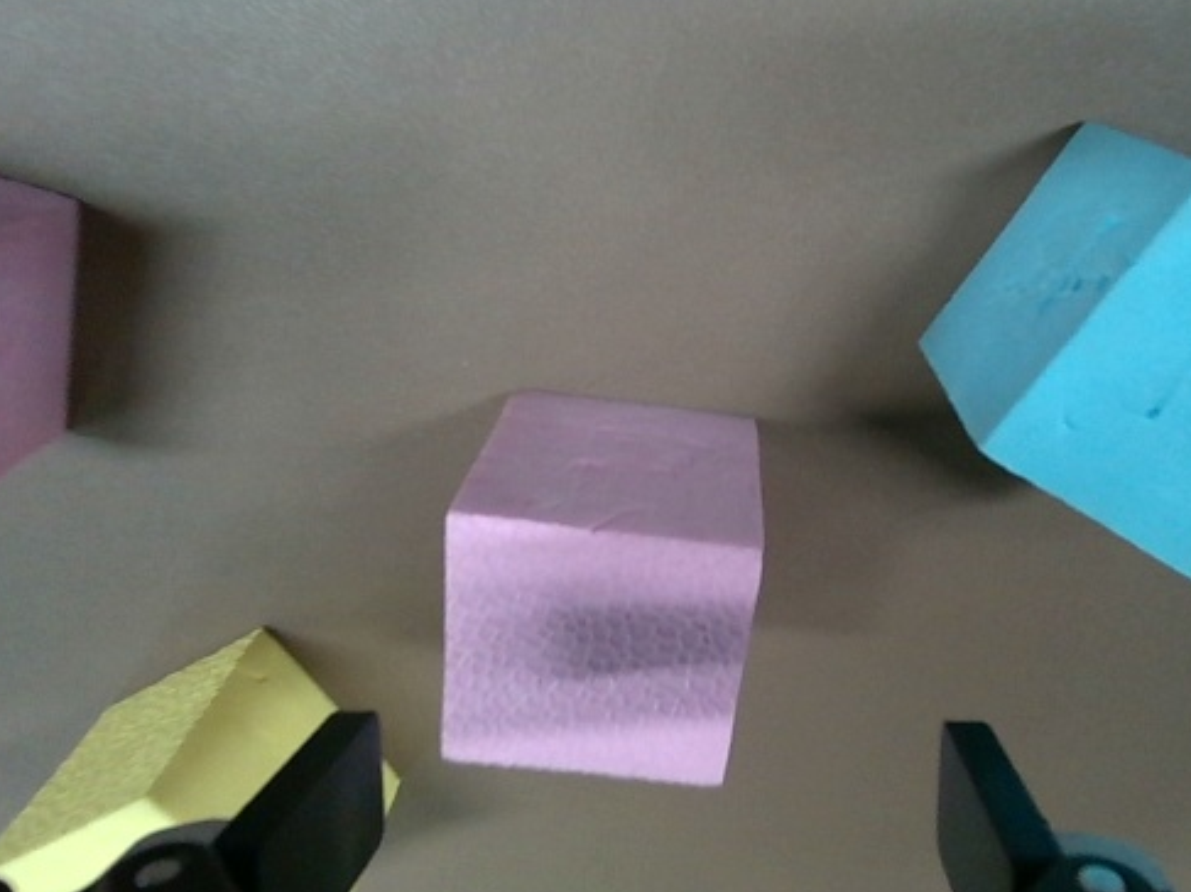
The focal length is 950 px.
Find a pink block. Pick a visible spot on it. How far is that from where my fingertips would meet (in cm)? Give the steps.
Where the fingertips would meet: at (661, 769), depth ≈ 16.4 cm
Pink block: at (606, 520), depth ≈ 18.0 cm
Ahead = object depth - fingertip depth = 18.0 - 16.4 = 1.6 cm
Right of the fingertips ≈ -1.1 cm
Down from the fingertips ≈ -4.1 cm
Total distance = sqrt(ahead^2 + right^2 + down^2) = sqrt(1.6^2 + (-1.1)^2 + (-4.1)^2) = 4.5 cm
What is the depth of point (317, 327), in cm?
22.6
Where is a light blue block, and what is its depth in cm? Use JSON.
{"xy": [1157, 351], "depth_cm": 16.6}
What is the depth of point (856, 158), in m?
0.210
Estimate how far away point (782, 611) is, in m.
0.258
